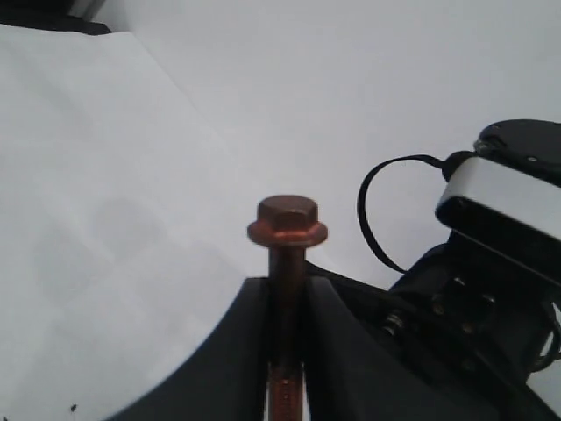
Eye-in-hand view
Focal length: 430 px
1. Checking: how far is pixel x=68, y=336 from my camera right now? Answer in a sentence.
I'd say 30.4 centimeters.
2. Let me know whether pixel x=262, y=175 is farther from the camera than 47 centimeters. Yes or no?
yes
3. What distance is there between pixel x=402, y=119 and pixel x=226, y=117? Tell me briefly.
Roughly 27.1 centimeters.
